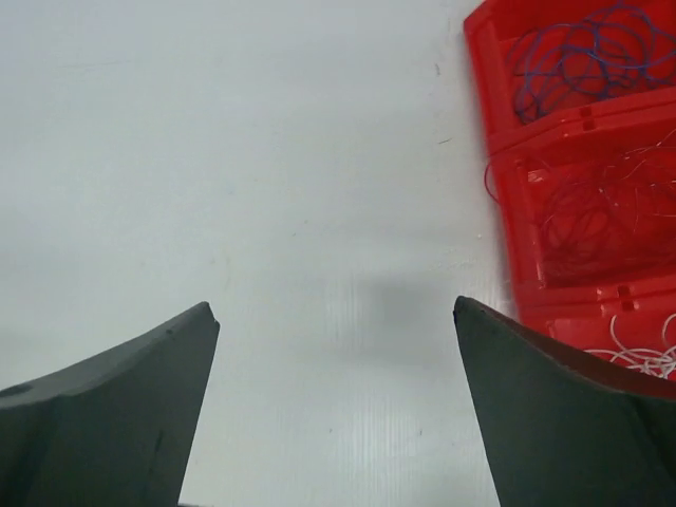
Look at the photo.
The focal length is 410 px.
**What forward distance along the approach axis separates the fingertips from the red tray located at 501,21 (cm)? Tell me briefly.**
Still 27.5 centimeters.

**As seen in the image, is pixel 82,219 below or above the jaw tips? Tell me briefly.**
Pixel 82,219 appears above the jaw tips in the image.

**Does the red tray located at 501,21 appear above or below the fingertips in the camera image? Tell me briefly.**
The red tray located at 501,21 appears above the fingertips in the camera image.

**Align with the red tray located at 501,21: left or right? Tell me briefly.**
right

